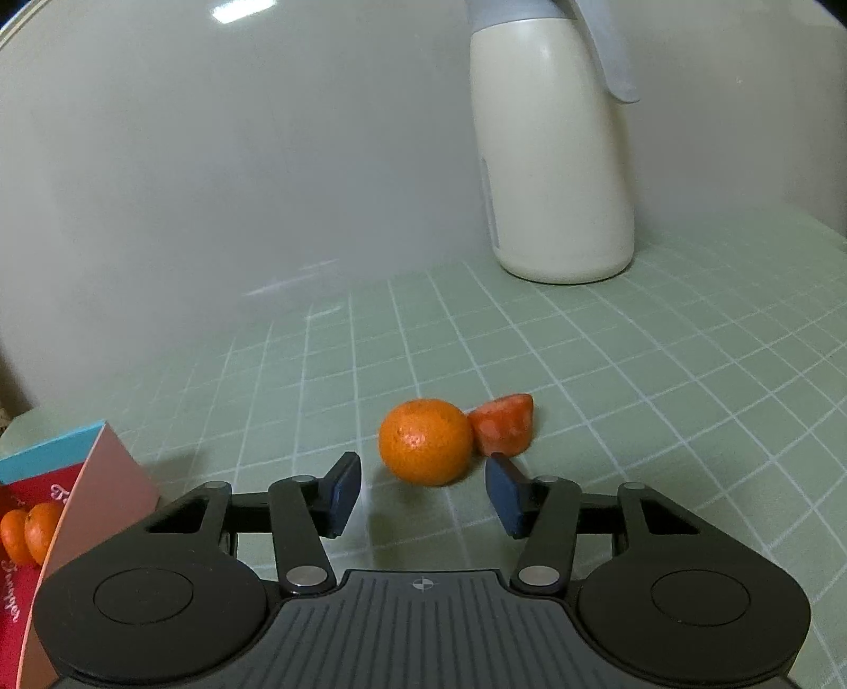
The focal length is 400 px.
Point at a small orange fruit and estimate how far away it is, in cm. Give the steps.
Position in the image: (424, 436)
Endpoints: (378, 442), (472, 442)
Size in pixels = 472 - 378 = 94 px
Physical size ~ 3.8 cm
Distance = focal length * physical size / size in pixels = 400 * 3.8 / 94 = 16.2 cm
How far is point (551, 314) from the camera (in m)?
0.266
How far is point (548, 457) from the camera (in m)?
0.168
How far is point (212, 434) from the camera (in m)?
0.230
